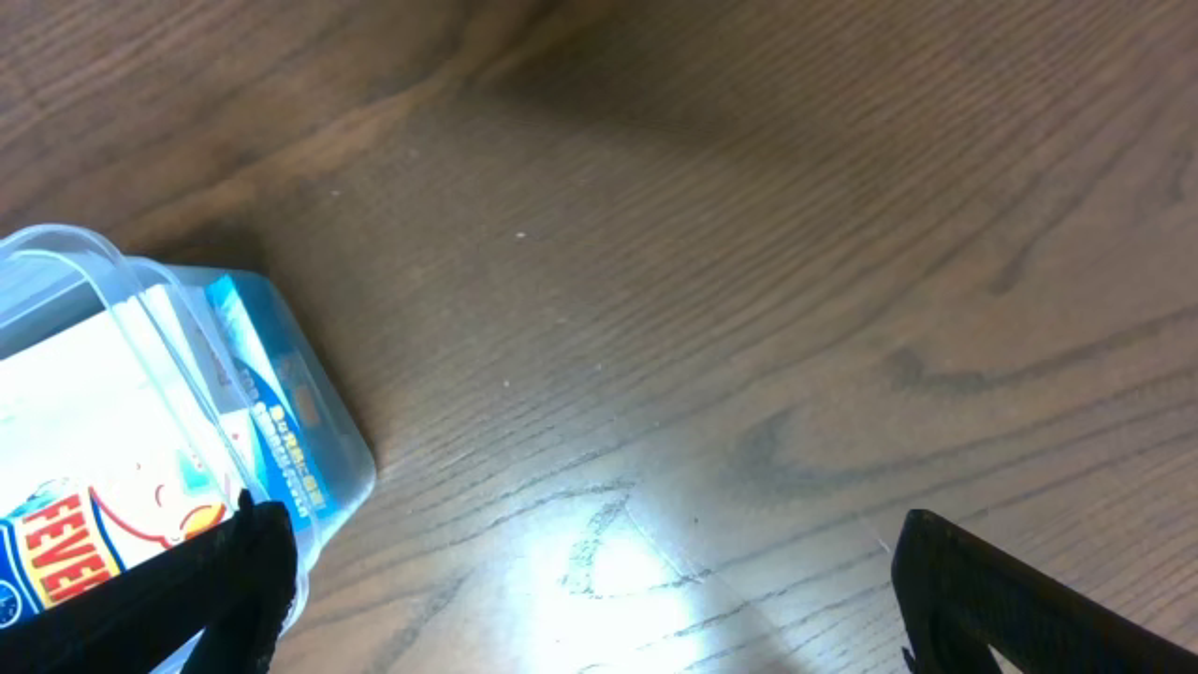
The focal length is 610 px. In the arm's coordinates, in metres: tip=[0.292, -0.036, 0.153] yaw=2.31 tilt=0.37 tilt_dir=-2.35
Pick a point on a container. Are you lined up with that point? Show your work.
Container: pixel (189, 395)
Where the gripper would land: (603, 391)
Offset right in the picture ~ -0.140 m
Offset up in the picture ~ 0.007 m
Picture right, in the arm's axes = (cos(yaw), sin(yaw)) = (cos(2.31), sin(2.31)) = (-0.674, 0.739)
Picture up, in the arm's axes = (-sin(yaw), cos(yaw)) = (-0.739, -0.674)
Move = offset right * picture right + offset up * picture up = -0.140 * (-0.674, 0.739) + 0.007 * (-0.739, -0.674) = (0.089, -0.108) m
Target = tip + move = (0.292, -0.036) + (0.089, -0.108) = (0.381, -0.144) m
Distance to move = sqrt(0.089**2 + (-0.108)**2) = 0.140 m
Lined up (within 0.02 m)? 0.140 >= 0.02, so no
